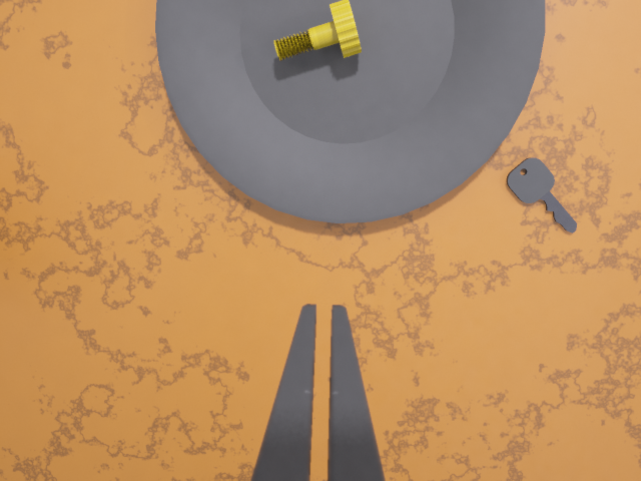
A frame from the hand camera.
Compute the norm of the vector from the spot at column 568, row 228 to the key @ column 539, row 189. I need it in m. 0.030
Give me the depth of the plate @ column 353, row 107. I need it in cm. 31.7
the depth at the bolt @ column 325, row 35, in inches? 11.5
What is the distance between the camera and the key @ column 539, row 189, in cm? 31.7
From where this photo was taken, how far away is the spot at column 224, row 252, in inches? 13.5
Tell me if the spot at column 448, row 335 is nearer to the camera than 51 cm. yep
